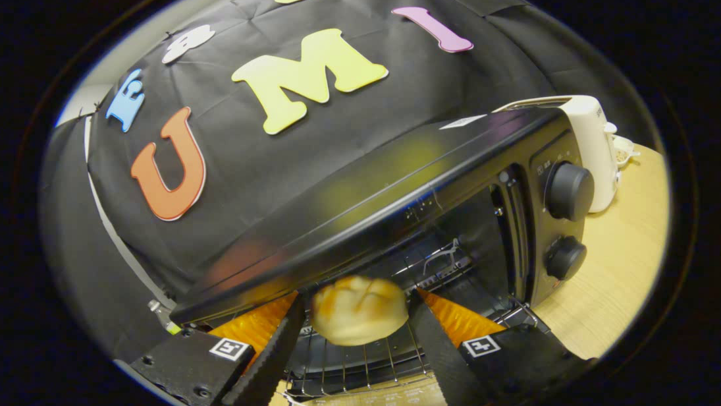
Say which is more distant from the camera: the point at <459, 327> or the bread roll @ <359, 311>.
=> the bread roll @ <359, 311>
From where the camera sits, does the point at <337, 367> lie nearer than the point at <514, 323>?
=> no
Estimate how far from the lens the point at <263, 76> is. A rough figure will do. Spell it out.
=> seventeen inches
